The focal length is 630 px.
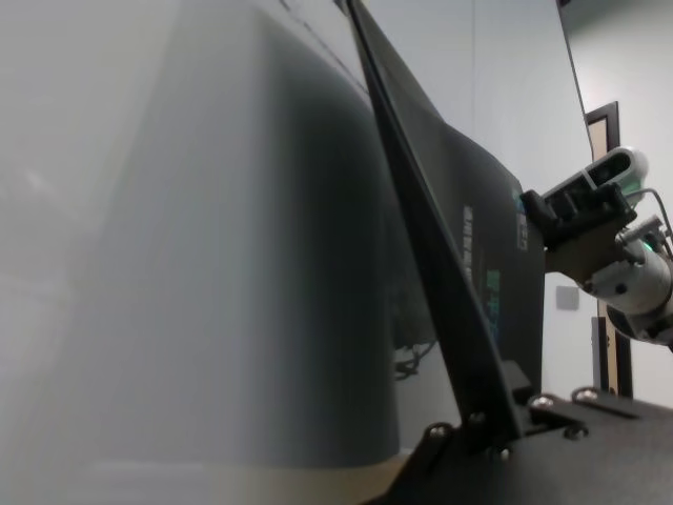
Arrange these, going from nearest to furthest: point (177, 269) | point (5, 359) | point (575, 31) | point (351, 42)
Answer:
point (5, 359) → point (177, 269) → point (351, 42) → point (575, 31)

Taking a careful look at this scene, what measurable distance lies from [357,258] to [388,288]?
3.5 centimetres

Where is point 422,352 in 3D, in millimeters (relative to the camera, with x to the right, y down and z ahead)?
(41, 46, 330)

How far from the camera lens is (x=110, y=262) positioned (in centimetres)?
15.0

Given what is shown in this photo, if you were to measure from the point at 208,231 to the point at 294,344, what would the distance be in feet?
0.190

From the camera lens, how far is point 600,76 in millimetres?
2509

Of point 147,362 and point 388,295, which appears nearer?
point 147,362

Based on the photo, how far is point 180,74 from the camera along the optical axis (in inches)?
6.77

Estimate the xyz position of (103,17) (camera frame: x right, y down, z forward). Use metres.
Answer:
(-0.057, -0.058, 0.150)

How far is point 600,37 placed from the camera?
2542 millimetres

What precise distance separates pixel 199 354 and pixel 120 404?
29 mm

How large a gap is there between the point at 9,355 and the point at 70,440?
0.079 ft

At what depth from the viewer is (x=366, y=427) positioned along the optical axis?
26.7 centimetres

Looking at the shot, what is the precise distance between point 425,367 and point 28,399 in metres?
0.230

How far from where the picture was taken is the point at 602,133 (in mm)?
2467

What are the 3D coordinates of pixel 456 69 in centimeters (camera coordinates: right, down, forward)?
(7.3, -12.7, 41.3)

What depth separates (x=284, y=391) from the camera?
8.34 inches

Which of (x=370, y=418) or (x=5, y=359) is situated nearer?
(x=5, y=359)

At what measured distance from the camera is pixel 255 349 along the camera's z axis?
19.8cm

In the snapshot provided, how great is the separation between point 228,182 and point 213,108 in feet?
0.070

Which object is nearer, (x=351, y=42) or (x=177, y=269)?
(x=177, y=269)

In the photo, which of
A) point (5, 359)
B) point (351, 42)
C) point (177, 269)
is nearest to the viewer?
point (5, 359)

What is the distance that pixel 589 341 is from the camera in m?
1.321
